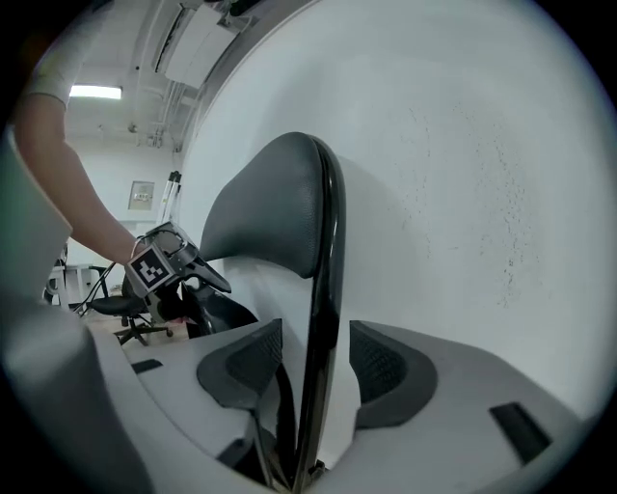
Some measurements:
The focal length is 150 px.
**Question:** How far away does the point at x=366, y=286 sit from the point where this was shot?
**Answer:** About 16.5 centimetres

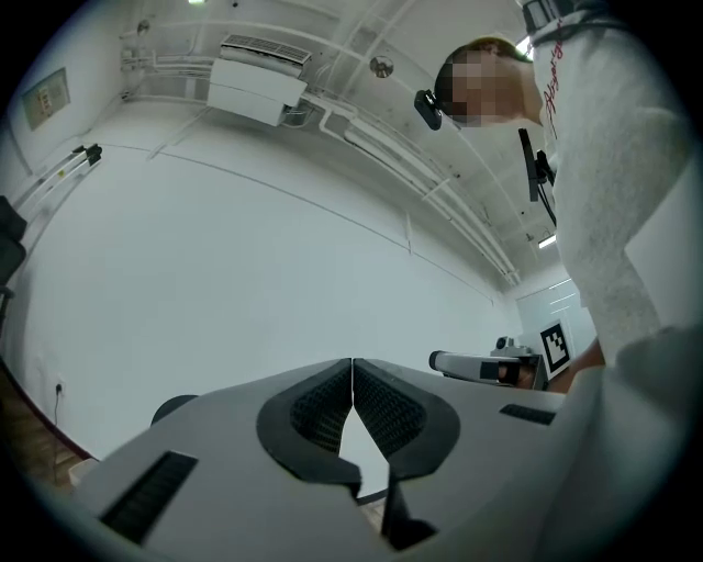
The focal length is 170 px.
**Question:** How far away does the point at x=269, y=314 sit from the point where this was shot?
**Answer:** About 85.0 centimetres

